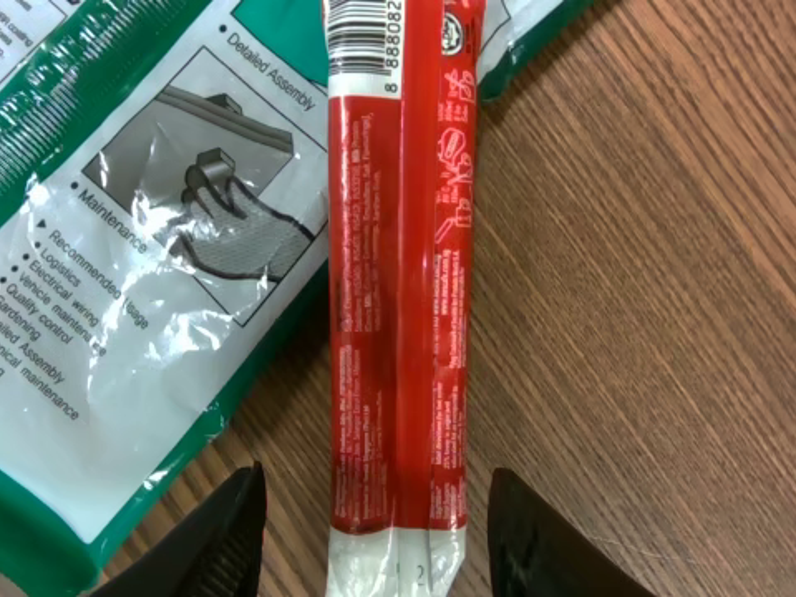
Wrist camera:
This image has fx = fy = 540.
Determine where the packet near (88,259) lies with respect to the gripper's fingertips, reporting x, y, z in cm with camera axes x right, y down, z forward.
(-6.1, -4.3, 1.8)
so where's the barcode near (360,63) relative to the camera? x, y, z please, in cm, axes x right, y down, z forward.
(-0.3, -4.1, 9.5)
